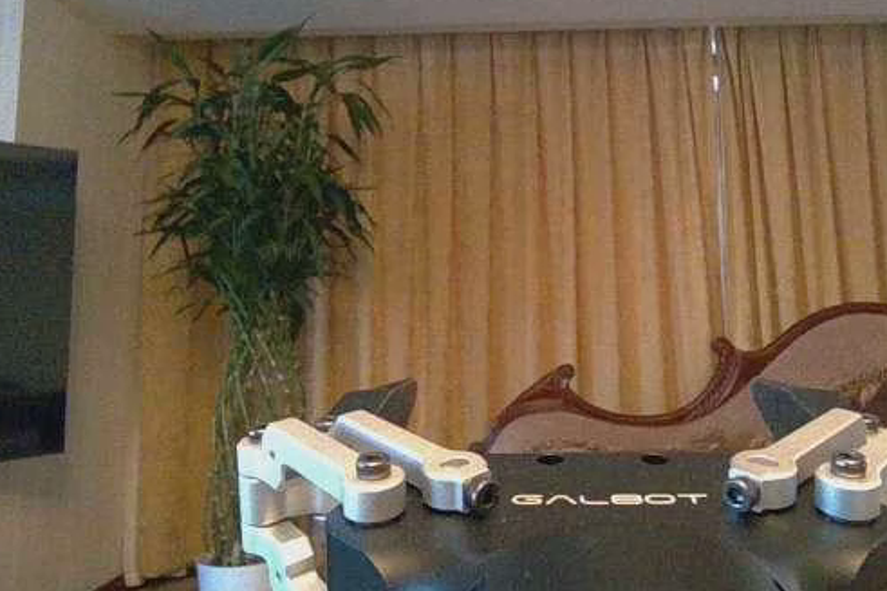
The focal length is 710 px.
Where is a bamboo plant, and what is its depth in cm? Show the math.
Location: (261, 214)
Opposite edges: (210, 558), (260, 42)
Span in pixels = sqrt((260 - 210)^2 + (558 - 42)^2) = 518 px
Actual span ≈ 165.5 cm
Depth = focal length * actual span / span in pixels = 710 * 165.5 / 518 = 226.8 cm
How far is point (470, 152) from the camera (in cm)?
315.4
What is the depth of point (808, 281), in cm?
311.6
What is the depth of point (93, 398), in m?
2.710
